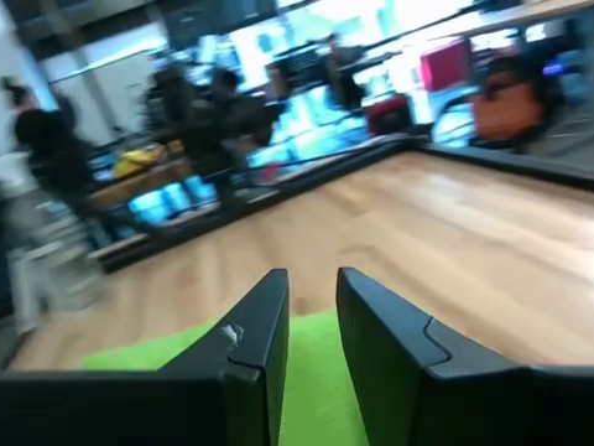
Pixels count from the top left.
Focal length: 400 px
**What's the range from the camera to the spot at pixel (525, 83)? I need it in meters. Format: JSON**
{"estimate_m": 2.927}

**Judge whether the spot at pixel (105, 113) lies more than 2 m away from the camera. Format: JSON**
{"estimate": true}

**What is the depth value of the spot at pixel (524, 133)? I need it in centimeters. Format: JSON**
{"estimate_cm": 299.5}

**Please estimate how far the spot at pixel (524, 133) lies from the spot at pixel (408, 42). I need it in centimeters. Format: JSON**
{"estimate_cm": 179.0}

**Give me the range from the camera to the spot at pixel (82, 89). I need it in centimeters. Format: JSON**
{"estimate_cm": 344.0}

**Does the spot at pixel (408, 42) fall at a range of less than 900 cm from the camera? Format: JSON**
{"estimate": true}

